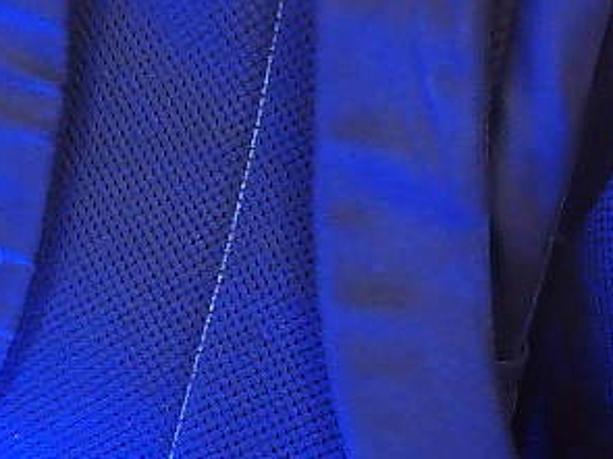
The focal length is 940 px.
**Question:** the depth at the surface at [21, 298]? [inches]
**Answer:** Its depth is about 14.8 inches.

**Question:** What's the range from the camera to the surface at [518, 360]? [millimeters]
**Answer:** It's about 356 millimeters away.

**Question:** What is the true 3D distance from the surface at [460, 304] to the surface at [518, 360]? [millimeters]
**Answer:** Estimated: 38 millimeters.

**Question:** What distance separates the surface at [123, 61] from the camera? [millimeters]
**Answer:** About 376 millimeters.

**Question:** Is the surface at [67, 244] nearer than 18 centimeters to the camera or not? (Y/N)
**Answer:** N

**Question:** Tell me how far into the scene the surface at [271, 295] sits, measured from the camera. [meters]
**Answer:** Somewhere near 0.361 meters.

